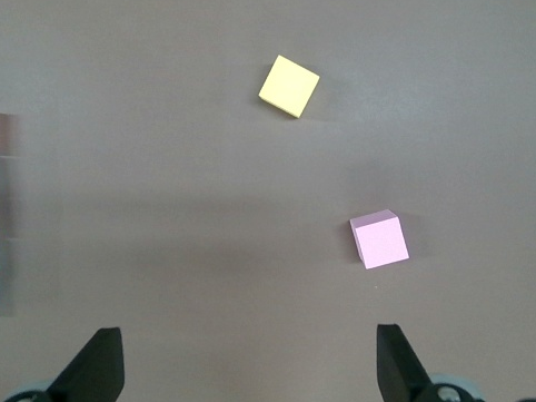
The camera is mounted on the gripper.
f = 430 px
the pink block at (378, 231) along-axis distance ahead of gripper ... 413 mm
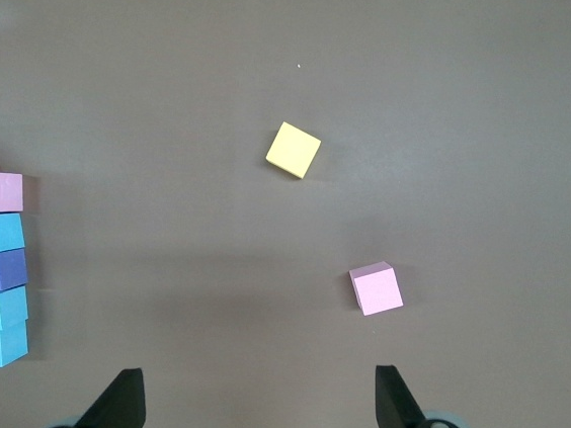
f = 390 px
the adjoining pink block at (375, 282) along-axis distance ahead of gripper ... 413 mm
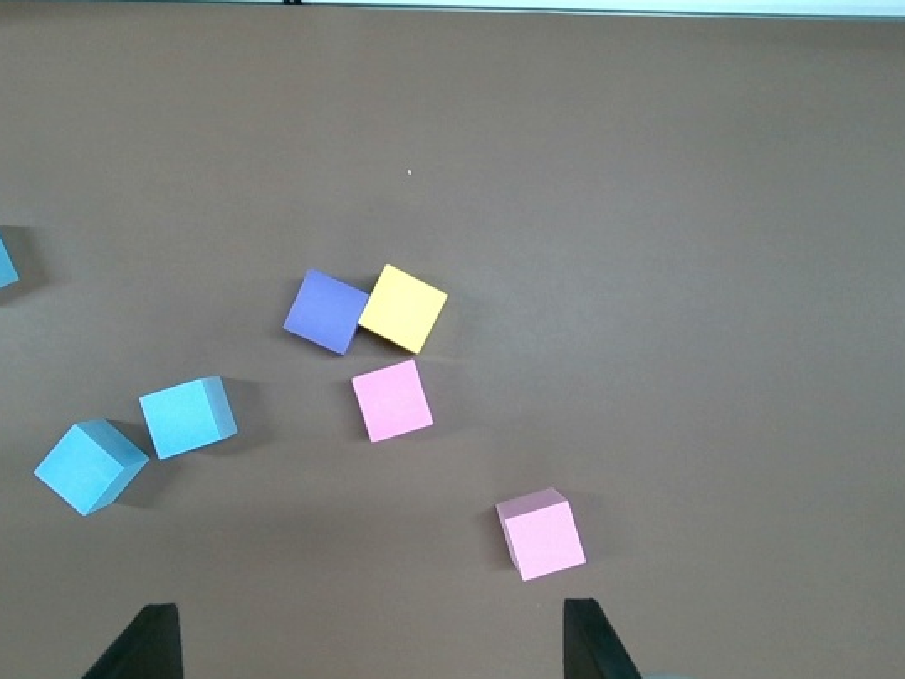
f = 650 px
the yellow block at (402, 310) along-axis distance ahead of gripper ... 432 mm
